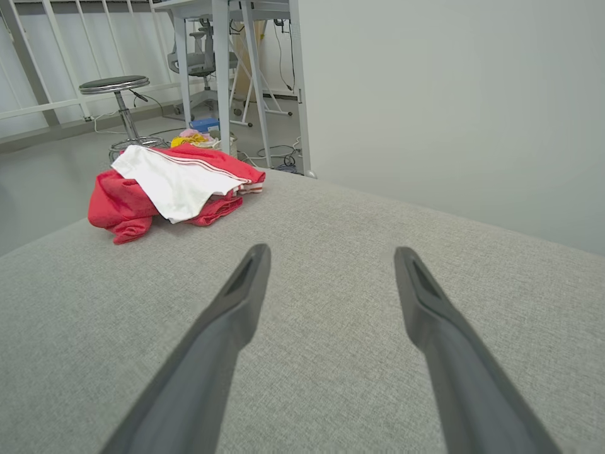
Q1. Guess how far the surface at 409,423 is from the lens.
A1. From the lens, the surface at 409,423 is about 6.9 inches away.

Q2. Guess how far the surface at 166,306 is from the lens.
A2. From the lens, the surface at 166,306 is about 11.2 inches away.

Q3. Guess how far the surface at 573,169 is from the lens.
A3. From the lens, the surface at 573,169 is about 17.7 inches away.

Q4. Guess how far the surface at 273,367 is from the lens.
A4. From the lens, the surface at 273,367 is about 8.6 inches away.

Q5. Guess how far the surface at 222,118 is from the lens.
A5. From the lens, the surface at 222,118 is about 49.1 inches away.

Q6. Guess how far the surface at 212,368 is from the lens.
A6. From the lens, the surface at 212,368 is about 2.6 inches away.

